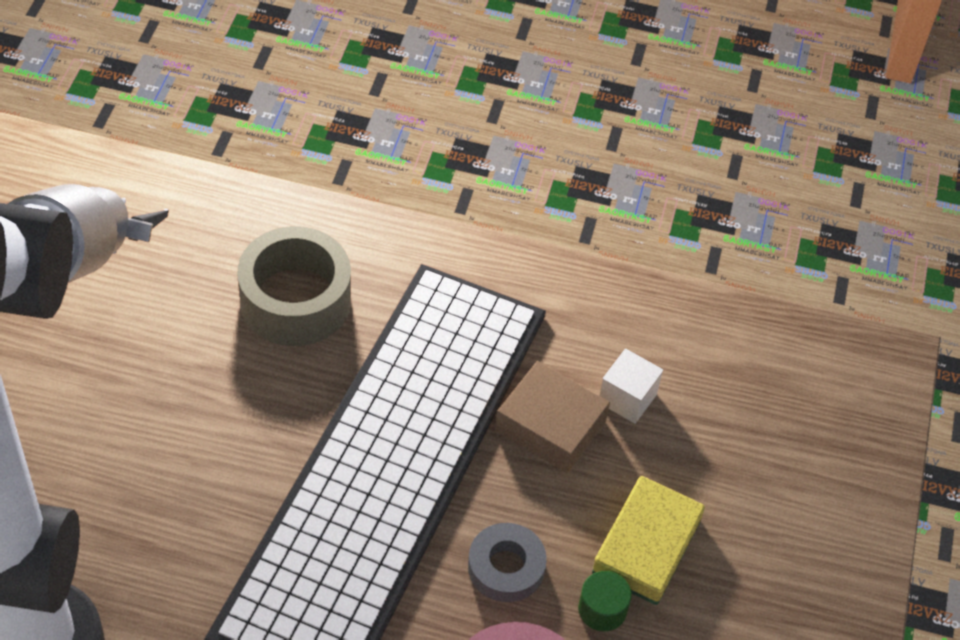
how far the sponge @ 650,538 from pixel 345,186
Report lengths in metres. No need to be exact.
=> 1.3
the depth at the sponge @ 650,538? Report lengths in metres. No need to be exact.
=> 1.5
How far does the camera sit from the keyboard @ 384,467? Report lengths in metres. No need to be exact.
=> 1.5
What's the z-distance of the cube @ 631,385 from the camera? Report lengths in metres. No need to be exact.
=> 1.6
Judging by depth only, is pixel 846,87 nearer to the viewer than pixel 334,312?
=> no
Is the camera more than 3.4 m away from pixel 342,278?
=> no
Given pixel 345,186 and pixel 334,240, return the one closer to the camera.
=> pixel 334,240
